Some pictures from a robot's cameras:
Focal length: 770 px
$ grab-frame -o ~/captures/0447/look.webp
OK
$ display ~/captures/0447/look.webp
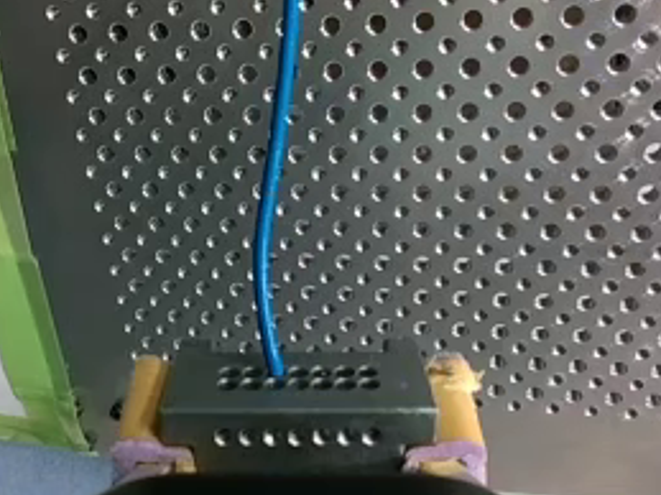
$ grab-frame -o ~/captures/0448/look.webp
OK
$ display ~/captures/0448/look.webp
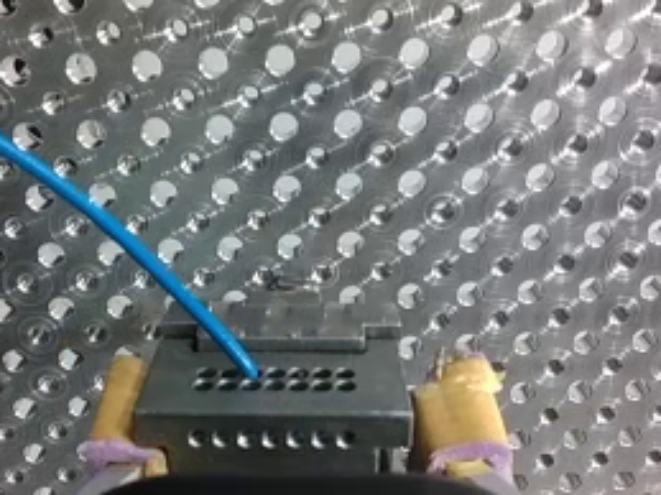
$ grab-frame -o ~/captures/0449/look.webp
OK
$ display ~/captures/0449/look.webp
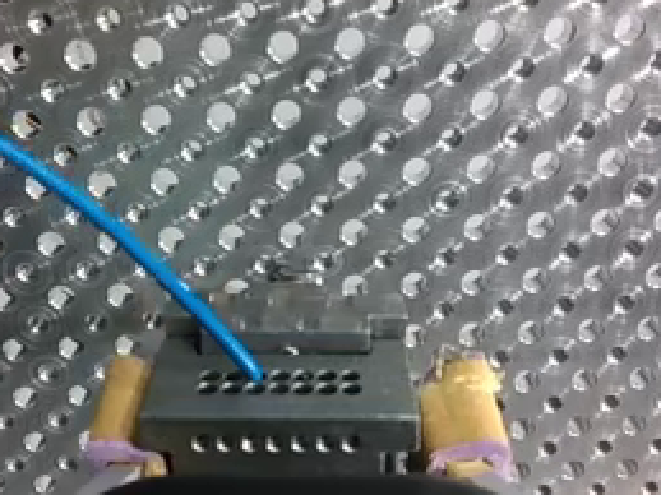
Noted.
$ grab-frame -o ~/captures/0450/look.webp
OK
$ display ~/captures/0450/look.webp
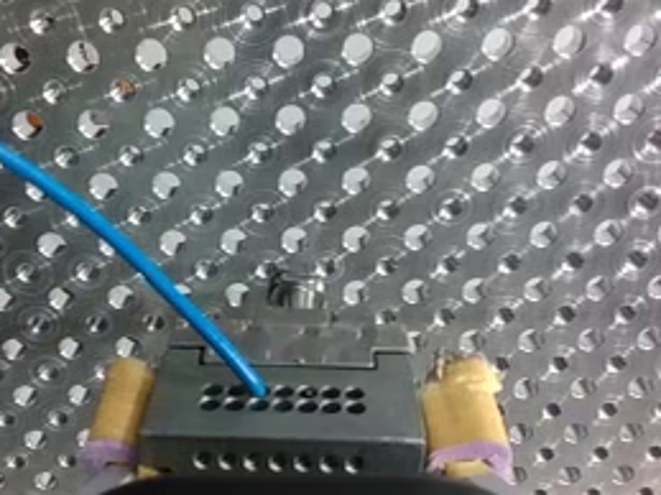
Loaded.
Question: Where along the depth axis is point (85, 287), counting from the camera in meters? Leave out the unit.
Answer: 0.267

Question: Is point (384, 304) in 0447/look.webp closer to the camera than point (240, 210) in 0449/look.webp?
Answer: No

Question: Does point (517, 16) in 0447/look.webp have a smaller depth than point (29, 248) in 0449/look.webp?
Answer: No

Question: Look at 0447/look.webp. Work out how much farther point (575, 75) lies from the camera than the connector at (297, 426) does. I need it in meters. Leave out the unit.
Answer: 0.222

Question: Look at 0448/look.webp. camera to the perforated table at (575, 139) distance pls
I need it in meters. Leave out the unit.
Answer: 0.258

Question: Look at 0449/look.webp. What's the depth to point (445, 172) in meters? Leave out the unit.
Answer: 0.257

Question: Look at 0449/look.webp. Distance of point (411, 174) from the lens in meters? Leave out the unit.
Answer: 0.258

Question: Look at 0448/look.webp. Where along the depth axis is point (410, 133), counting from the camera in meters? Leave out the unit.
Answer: 0.253

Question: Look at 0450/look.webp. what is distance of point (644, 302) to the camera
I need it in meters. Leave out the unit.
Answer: 0.277

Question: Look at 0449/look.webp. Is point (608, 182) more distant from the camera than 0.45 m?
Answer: No

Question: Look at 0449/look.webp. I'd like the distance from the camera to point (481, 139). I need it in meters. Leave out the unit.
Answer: 0.254

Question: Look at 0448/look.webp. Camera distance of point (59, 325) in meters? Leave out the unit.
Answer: 0.274

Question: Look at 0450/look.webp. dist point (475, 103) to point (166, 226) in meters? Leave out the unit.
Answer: 0.108

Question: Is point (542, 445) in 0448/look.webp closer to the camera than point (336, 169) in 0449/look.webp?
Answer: No

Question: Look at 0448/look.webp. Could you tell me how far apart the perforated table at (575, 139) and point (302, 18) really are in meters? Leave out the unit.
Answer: 0.097

